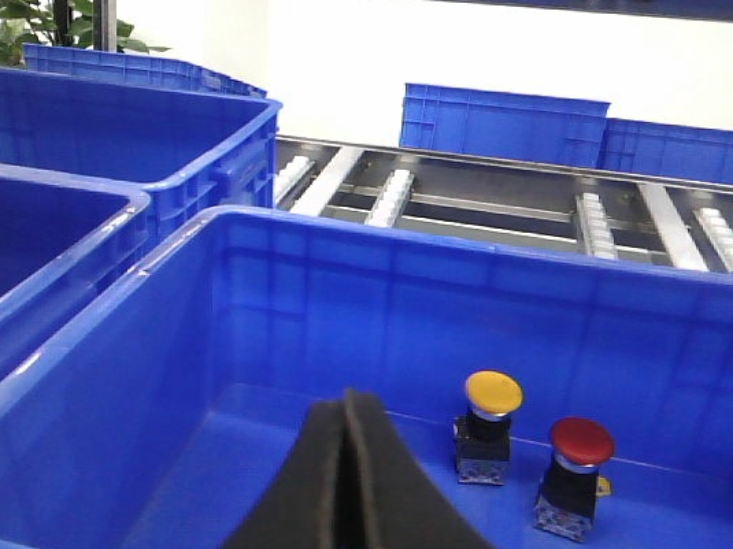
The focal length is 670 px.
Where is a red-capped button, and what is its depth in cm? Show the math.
Location: (576, 477)
Edge pixels: (556, 534), (588, 419)
Apparent span = sqrt((588 - 556)**2 + (534 - 419)**2) = 119 px
Real span ~ 7.6 cm
Distance = focal length * real span / apparent span = 670 * 7.6 / 119 = 42.8 cm
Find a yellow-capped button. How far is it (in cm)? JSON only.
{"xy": [489, 425], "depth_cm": 42.8}
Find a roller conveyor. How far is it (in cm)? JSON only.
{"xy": [500, 203], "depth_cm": 98.0}
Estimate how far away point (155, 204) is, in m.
0.496
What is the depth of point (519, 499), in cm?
44.3
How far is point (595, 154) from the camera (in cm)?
110.8
